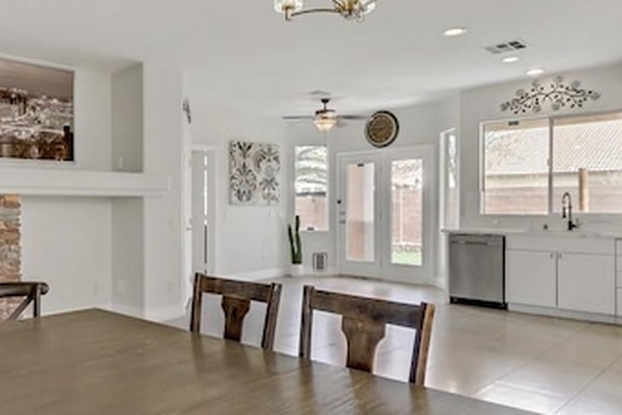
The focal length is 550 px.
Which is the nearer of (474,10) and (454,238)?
(474,10)

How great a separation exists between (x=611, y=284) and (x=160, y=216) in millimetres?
4414

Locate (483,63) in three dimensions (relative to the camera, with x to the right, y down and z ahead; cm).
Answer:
(165, -143, 588)

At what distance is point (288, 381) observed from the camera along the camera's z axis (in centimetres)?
145

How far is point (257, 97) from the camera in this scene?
7.24m

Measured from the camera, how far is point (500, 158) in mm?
7079

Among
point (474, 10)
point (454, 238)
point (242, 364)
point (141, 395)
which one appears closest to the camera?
point (141, 395)

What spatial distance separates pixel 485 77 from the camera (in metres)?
6.59

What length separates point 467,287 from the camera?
6.80 metres

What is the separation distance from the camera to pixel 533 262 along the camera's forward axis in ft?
20.8

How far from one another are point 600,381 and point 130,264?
13.1 feet

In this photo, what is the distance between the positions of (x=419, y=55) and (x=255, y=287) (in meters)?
4.04

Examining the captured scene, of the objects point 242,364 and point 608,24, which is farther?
point 608,24

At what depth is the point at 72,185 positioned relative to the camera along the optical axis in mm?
4627

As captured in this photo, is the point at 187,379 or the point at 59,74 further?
the point at 59,74

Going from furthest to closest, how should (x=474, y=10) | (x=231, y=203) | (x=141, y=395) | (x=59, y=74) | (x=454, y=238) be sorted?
(x=231, y=203) → (x=454, y=238) → (x=59, y=74) → (x=474, y=10) → (x=141, y=395)

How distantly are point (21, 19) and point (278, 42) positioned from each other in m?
2.13

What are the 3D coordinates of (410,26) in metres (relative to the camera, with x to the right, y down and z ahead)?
(0.74, -1.42, 4.54)

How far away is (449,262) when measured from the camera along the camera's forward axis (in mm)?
6916

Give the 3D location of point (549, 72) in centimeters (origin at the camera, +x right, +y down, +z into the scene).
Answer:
(248, -145, 651)

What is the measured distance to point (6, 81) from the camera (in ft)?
15.3

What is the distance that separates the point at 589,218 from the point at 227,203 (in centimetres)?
448

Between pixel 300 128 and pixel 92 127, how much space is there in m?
4.39
